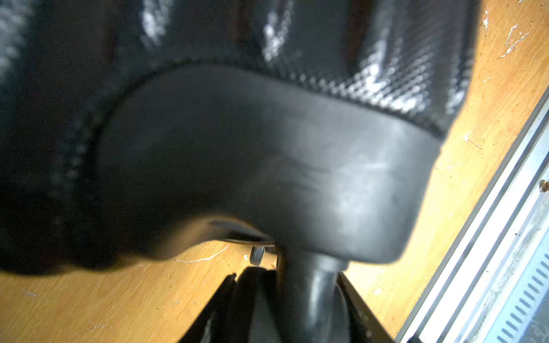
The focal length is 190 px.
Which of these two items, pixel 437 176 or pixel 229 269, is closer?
pixel 229 269

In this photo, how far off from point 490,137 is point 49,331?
620mm

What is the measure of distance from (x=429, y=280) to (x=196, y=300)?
306 mm

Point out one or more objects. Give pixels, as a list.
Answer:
- wheel housing (267,166)
- caster leg (312,291)

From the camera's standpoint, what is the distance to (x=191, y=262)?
24.0 centimetres

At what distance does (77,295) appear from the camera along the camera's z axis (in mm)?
231

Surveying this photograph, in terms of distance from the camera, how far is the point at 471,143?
0.272 metres

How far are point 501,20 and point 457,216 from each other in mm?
283

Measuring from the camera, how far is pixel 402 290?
0.256 m

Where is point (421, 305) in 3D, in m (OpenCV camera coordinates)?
(0.192, 0.167, 0.255)

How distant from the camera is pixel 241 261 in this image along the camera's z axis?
243 millimetres

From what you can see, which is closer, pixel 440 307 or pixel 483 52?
pixel 440 307

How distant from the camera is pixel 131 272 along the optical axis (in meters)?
0.236

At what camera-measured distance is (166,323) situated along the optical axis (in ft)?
0.770

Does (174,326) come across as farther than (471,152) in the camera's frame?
No

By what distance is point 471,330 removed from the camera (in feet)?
0.835

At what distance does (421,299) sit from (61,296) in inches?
17.85

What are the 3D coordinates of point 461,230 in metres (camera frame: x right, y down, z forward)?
(0.255, 0.077, 0.264)
